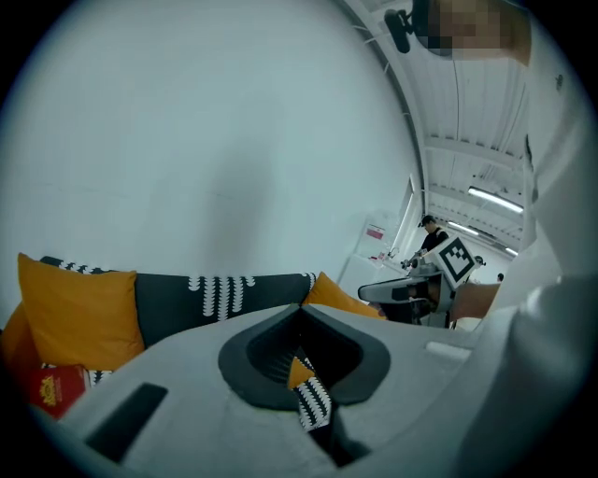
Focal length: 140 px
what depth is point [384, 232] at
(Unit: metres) The depth is 1.134 metres.
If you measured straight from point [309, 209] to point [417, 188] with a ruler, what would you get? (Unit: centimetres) Straight line: 374.0 centimetres.
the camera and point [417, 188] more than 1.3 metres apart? Yep.
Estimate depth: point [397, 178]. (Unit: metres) The depth is 1.581 metres.
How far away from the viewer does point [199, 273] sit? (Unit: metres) About 0.533 metres from the camera.
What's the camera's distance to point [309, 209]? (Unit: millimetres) Roughly 812 millimetres from the viewpoint.
